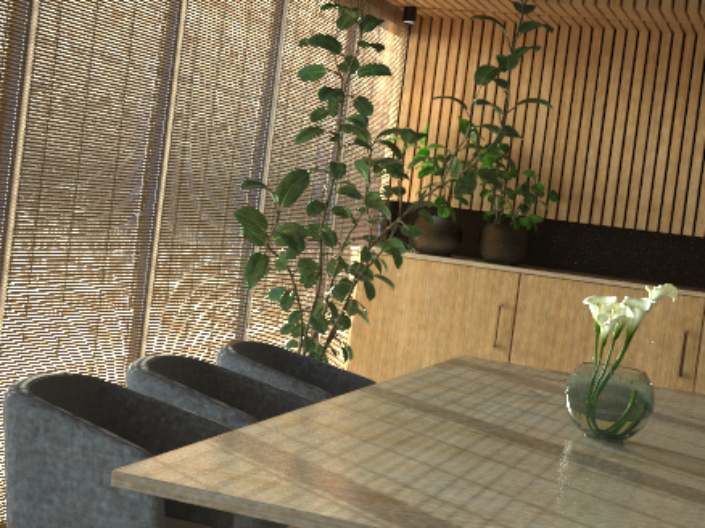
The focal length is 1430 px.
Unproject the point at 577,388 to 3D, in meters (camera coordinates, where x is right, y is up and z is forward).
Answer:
(0.74, -0.42, 4.92)

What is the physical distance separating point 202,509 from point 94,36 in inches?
94.1

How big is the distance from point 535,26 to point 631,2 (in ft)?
5.27

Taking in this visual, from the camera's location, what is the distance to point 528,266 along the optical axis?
10862 mm

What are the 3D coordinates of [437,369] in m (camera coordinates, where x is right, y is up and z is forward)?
(0.36, -0.46, 6.37)

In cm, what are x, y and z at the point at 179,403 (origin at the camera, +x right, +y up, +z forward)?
(-62, -50, 509)

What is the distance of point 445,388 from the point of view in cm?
574

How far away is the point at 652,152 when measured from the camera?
10.6m

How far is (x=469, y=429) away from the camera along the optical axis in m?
4.78

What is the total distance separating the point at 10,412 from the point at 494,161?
6.77 meters

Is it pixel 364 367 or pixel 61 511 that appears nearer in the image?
pixel 61 511

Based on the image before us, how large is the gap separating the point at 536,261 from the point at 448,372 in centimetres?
490

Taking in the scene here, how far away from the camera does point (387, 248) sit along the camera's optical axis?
9.03 metres

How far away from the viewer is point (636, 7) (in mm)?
9538

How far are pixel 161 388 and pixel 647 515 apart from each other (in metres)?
1.98

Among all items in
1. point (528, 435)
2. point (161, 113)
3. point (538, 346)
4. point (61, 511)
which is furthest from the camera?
point (538, 346)

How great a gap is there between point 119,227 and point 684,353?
4.69m

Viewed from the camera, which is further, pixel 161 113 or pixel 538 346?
pixel 538 346

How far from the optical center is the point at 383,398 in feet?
17.2

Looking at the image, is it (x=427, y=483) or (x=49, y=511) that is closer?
(x=427, y=483)

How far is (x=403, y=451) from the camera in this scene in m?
4.18

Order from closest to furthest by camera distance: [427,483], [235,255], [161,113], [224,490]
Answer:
[224,490] < [427,483] < [161,113] < [235,255]

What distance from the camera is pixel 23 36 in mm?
5637
